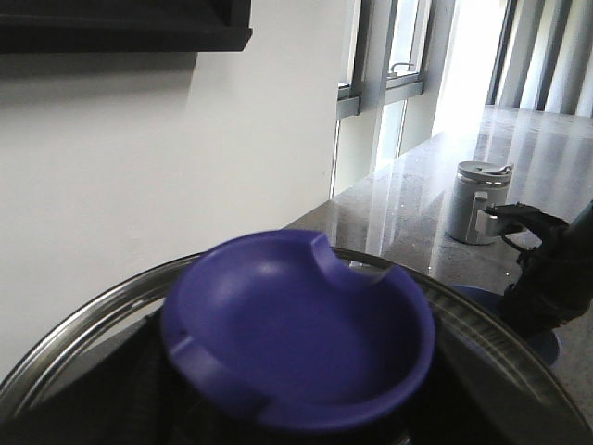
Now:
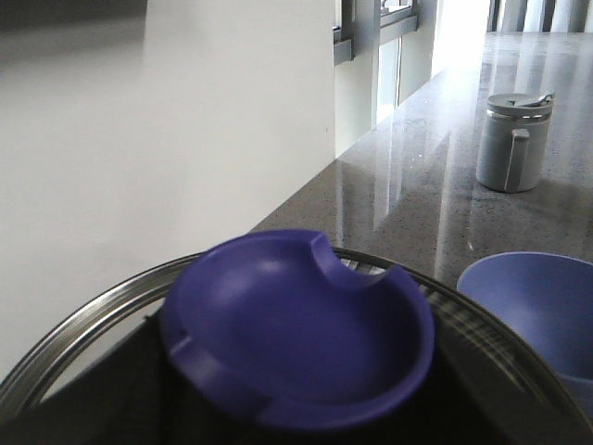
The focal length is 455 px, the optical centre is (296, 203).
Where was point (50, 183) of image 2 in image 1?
[107, 183]
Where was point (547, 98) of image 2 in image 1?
[506, 169]
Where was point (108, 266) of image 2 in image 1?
[135, 254]
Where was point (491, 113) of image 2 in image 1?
[460, 176]
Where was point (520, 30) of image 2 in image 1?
[516, 106]
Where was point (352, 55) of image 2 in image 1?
[358, 111]
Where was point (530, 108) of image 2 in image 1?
[492, 176]
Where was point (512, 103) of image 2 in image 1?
[479, 170]
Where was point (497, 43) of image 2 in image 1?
[494, 115]
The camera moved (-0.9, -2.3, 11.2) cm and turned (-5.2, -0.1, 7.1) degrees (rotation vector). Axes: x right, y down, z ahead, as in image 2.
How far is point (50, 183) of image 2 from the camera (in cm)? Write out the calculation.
In image 1: (107, 183)
Lens distortion: small
Corrected for the turn = (107, 183) rotated by (5.2, 0.1, -7.1) degrees = (103, 165)
Shift in x = 103 − 50 = 53 px
Pixels from centre = 103 − 296 = -193 px
Depth = (focal length × move right − pixels from centre × move ahead) / shift = (455 × (-0.9) − (-193) × 11.2) / 53 = (-409.5 − (-2161.6)) / 53 = 1752.1 / 53 = 33.1 cm
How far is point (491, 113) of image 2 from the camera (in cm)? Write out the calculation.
In image 1: (460, 176)
Lens distortion: small
Corrected for the turn = (460, 176) rotated by (5.2, 0.1, -7.1) degrees = (456, 114)
Shift in x = 456 − 491 = -35 px
Pixels from centre = 456 − 296 = 160 px
Depth = (focal length × move right − pixels from centre × move ahead) / shift = (455 × (-0.9) − 160 × 11.2) / (-35) = (-409.5 − 1792) / (-35) = -2201.5 / (-35) = 62.9 cm
